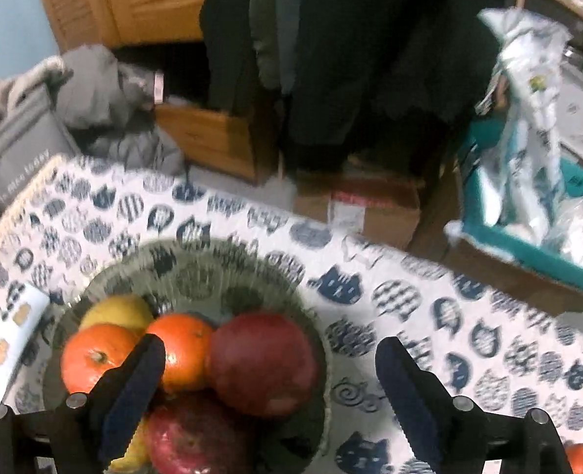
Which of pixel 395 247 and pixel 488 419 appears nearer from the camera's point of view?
pixel 488 419

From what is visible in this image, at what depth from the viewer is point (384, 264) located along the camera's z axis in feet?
0.867

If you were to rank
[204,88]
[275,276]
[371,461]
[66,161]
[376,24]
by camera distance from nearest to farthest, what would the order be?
[371,461] < [275,276] < [376,24] < [66,161] < [204,88]

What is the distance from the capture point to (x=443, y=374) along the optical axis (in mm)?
202

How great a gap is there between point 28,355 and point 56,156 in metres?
0.332

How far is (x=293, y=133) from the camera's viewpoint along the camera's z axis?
46.2cm

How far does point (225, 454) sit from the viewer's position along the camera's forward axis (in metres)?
0.148

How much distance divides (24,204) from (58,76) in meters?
0.344

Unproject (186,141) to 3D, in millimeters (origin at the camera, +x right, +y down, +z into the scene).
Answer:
(-297, -278, 805)

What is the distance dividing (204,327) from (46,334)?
216mm

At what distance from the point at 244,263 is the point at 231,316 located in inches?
2.00

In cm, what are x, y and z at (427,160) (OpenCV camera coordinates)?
(30.1, -17.1, 61.1)

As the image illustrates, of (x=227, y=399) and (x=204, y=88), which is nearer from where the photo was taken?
(x=227, y=399)

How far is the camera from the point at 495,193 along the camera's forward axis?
0.399m

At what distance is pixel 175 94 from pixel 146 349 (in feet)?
2.915

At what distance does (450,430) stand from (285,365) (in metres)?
0.114

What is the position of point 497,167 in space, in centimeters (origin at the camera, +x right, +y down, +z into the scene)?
(33.6, -11.8, 40.0)

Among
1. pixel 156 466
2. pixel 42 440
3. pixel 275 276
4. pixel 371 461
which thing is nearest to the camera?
pixel 42 440

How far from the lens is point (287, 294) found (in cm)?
22.5

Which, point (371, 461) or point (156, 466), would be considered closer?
point (156, 466)

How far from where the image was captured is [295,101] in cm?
42.5

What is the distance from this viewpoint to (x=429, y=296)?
238mm

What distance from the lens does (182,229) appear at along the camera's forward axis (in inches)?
11.76
